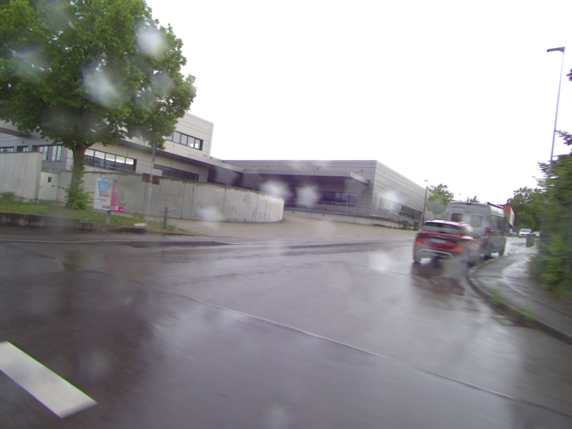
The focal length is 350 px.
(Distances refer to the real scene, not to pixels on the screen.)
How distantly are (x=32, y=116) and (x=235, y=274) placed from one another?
1094cm

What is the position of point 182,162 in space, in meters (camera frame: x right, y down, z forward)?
(-11.71, -5.67, 40.54)

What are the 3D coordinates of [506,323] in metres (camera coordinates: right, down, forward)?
(3.75, 1.79, 5.87)

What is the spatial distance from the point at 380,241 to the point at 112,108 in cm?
1573

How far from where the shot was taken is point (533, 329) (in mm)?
5721

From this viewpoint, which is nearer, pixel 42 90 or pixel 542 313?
pixel 542 313

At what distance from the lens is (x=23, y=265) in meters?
6.73

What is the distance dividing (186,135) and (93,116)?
27751 millimetres

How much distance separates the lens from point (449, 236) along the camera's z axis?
11427 mm

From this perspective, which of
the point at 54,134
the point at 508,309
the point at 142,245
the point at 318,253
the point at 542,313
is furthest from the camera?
the point at 54,134

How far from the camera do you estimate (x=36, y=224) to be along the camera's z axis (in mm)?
10899

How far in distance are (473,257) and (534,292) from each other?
4189 mm

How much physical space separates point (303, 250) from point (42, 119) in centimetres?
1055

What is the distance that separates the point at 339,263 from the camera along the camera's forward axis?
34.4 feet

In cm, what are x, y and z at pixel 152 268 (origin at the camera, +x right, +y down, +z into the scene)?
(-281, 110, 746)

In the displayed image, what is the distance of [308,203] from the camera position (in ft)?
147

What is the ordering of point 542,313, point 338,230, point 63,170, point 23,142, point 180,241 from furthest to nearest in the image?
1. point 23,142
2. point 63,170
3. point 338,230
4. point 180,241
5. point 542,313

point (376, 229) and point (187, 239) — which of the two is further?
point (376, 229)

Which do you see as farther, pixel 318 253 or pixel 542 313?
pixel 318 253

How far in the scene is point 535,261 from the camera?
33.5 feet

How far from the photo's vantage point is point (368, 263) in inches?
436

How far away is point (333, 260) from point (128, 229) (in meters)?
6.87

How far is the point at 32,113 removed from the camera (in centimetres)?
1325
